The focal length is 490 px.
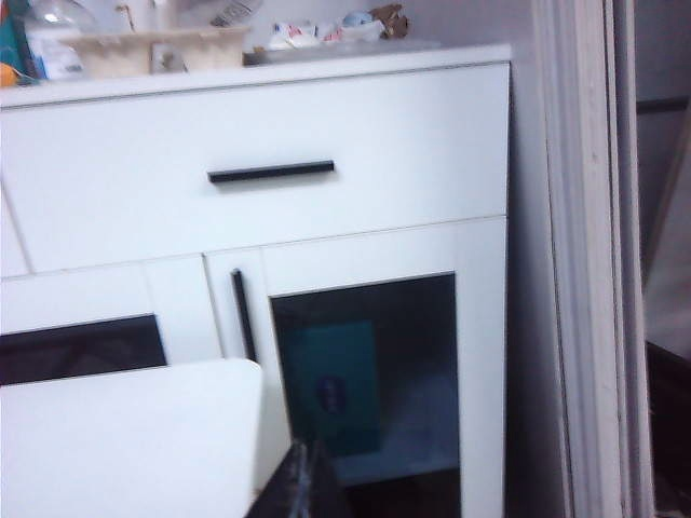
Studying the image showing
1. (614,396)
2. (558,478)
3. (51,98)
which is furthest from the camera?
(558,478)

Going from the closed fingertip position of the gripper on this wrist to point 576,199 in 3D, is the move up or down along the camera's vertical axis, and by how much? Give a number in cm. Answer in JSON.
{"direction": "up", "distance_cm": 10.1}

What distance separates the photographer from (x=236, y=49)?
1.917ft

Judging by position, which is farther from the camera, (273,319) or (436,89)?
(273,319)

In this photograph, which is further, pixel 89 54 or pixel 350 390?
pixel 350 390

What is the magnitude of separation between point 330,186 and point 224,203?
13.3 cm

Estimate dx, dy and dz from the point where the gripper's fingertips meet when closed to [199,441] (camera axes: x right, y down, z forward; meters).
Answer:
(-0.132, 0.133, 0.360)

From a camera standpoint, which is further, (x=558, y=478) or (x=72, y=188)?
(x=558, y=478)

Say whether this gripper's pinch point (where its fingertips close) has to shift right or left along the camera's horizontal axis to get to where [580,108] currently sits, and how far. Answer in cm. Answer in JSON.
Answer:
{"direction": "right", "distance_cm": 24.4}

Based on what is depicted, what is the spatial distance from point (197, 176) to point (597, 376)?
53.6 cm

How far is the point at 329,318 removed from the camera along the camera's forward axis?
68.4cm

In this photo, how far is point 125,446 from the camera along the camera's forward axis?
460mm

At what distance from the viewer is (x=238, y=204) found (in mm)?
606

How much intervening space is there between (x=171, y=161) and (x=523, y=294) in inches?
19.44

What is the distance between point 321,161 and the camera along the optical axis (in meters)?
0.594

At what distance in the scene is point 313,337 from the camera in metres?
0.692

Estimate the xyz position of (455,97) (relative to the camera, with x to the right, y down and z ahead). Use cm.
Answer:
(12.6, -19.5, 60.0)

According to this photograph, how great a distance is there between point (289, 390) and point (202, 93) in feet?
1.370

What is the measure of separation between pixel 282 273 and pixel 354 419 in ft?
0.870

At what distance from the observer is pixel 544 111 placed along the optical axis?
55.2 cm

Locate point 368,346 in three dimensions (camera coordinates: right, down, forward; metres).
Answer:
(0.025, 0.130, 0.708)

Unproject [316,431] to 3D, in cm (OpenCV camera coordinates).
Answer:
(-5.3, 26.3, 74.4)

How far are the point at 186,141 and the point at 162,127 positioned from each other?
2.9 centimetres

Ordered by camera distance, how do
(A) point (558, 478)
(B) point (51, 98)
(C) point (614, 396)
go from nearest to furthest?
(B) point (51, 98)
(C) point (614, 396)
(A) point (558, 478)

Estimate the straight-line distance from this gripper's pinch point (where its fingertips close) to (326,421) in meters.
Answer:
0.680

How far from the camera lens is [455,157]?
2.046 feet

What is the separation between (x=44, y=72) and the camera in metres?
0.607
